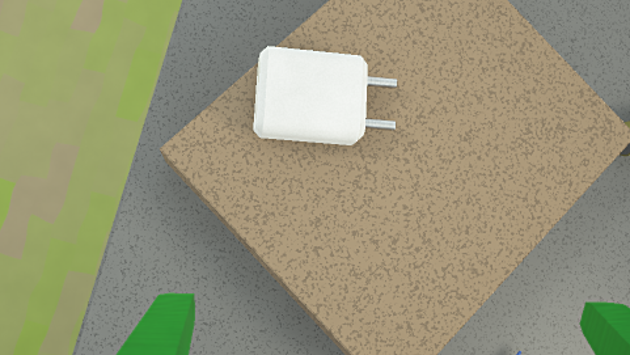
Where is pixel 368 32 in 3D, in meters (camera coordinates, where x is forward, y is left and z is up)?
(0.271, -0.025, 0.068)

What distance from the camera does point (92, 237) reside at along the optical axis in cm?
99.7

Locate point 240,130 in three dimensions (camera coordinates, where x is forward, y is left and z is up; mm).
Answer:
(255, 33, 21)

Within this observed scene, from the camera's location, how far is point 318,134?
0.794ft

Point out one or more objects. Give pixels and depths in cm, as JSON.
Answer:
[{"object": "plug", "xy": [315, 96], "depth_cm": 24.1}, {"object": "box", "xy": [419, 185], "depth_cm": 26.7}]

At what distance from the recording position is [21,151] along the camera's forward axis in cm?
99.1

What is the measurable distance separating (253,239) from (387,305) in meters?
0.065

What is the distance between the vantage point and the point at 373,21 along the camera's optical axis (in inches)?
10.71

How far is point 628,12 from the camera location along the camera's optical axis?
1.142 ft

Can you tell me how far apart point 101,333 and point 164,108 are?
11.4cm

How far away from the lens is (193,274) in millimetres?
286

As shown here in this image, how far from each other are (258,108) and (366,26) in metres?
0.071

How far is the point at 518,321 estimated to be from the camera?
314mm

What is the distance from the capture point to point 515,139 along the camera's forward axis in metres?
0.278
